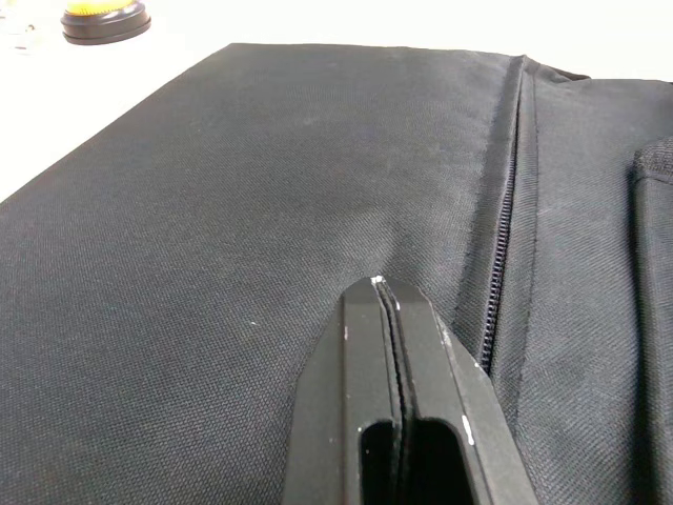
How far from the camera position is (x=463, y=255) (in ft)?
0.369

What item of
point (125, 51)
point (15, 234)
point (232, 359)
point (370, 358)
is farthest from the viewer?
point (125, 51)

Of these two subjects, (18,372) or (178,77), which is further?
(178,77)

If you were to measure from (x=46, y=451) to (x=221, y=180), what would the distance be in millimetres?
97

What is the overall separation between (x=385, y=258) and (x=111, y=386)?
7.3 cm

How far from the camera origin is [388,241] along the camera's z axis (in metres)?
0.117

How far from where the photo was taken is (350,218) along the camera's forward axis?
0.125m

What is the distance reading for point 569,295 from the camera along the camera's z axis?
0.331ft

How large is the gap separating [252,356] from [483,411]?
2.08 inches

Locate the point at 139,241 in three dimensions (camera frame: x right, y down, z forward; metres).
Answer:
(-0.062, -0.003, 0.129)

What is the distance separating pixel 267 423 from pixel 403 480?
0.107ft

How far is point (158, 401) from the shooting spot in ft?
0.290

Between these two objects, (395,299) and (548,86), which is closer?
(395,299)

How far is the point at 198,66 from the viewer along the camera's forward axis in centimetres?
24.0

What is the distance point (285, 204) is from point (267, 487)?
85 millimetres

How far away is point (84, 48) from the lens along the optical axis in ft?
1.257

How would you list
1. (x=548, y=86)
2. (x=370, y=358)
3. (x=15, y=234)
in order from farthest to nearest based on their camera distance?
(x=548, y=86) > (x=15, y=234) > (x=370, y=358)

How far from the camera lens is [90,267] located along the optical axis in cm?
12.4

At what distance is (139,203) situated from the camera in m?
0.145

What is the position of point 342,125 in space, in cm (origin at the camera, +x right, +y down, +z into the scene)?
(0.2, -5.3, 17.4)

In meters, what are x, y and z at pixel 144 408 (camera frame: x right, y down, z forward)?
(-0.041, 0.033, 0.088)

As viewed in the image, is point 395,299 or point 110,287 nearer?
point 395,299
